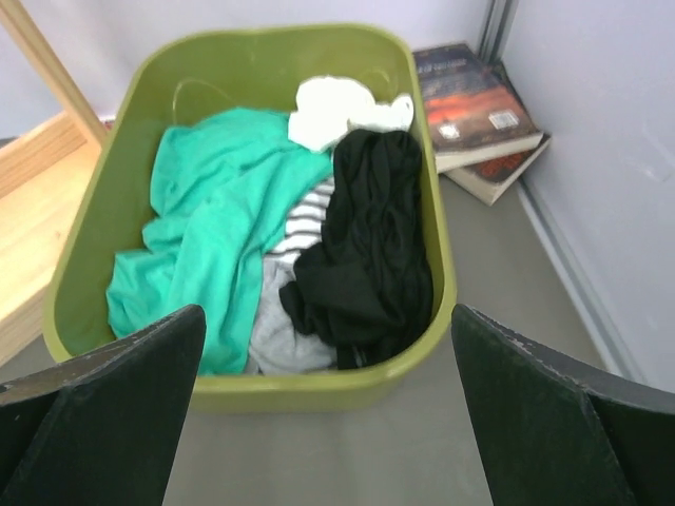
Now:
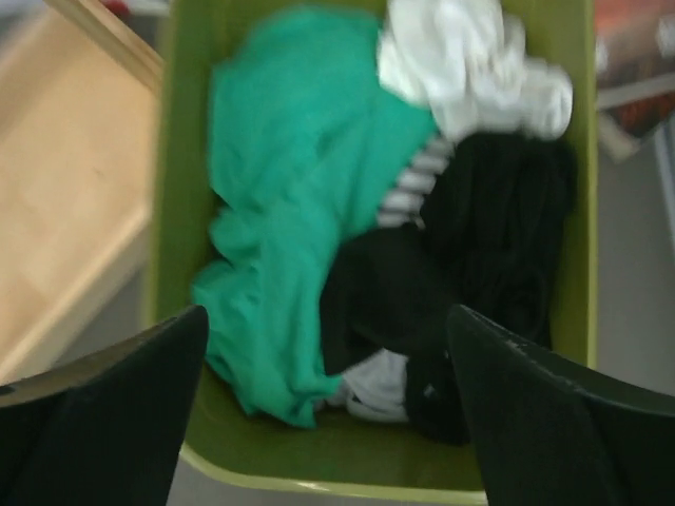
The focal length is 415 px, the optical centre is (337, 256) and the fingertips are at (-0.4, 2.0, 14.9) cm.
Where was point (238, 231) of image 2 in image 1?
[165, 228]
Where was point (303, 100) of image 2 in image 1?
[230, 146]
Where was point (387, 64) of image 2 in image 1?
[295, 126]
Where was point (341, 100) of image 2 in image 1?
[259, 146]
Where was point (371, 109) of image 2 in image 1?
[282, 150]
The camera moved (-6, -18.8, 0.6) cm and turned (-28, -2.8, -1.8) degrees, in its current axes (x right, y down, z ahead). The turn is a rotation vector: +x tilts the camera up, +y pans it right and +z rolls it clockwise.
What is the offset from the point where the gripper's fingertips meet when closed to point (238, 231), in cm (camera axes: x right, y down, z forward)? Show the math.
Same point in image 1: (165, 228)
Lens distortion: small
Corrected for the turn = (165, 228) rotated by (28, 2.8, 1.8) degrees = (165, -5)
Parallax in y = -5 - 231 = -236 px
Pixels from centre = -5 - 256 = -261 px
Depth = (focal length * move down - pixels from centre * move ahead) / parallax = (415 * (-18.8) - (-261) * 0.6) / (-236) = (-7802 - (-156.6)) / (-236) = -7645.4 / (-236) = 32.4 cm
Right of the camera = (x - centre x) * depth / focal length = (238 - 337) * 32.4 / 415 = -7.7 cm
Down from the camera = (y - centre y) * depth / focal length = (231 - 256) * 32.4 / 415 = -2.0 cm
From the fingertips = (right, down, depth) - fingertips = (-7.7, -2.0, 32.4) - (-0.4, 2.0, 14.9) = (-7.3, -4.0, 17.5) cm
If I closed now, would that point be between the fingertips? no
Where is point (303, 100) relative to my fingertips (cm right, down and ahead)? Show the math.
Same point in image 1: (230, 146)
Lens distortion: small
Corrected for the turn = (230, 146) rotated by (28, 2.8, 1.8) degrees = (230, -130)
Parallax in y = -130 - 100 = -230 px
Pixels from centre = -130 - 256 = -386 px
Depth = (focal length * move down - pixels from centre * move ahead) / parallax = (415 * (-18.8) - (-386) * 0.6) / (-230) = (-7802 - (-231.6)) / (-230) = -7570.4 / (-230) = 32.9 cm
Right of the camera = (x - centre x) * depth / focal length = (303 - 337) * 32.9 / 415 = -2.7 cm
Down from the camera = (y - centre y) * depth / focal length = (100 - 256) * 32.9 / 415 = -12.4 cm
From the fingertips = (right, down, depth) - fingertips = (-2.7, -12.4, 32.9) - (-0.4, 2.0, 14.9) = (-2.3, -14.4, 18.0) cm
If I closed now, would that point be between the fingertips? no
